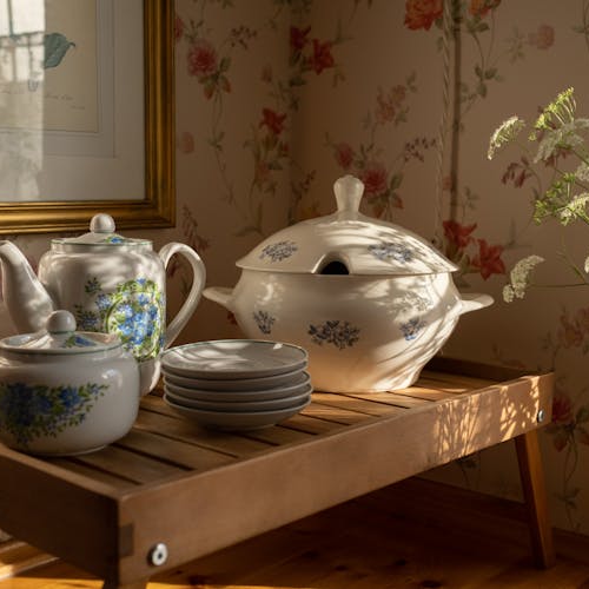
- Ignore everything else; how wide is the ceramic soup tureen @ (349, 296)? Roughly is fine.
- 1 foot
- What's the depth of the stack of ceramic saucer in this frame? Roughly is fine.
- 5 feet
- Does the tray table leg @ (535, 497) stretch wider than 0.2 feet? Answer yes or no.
- no
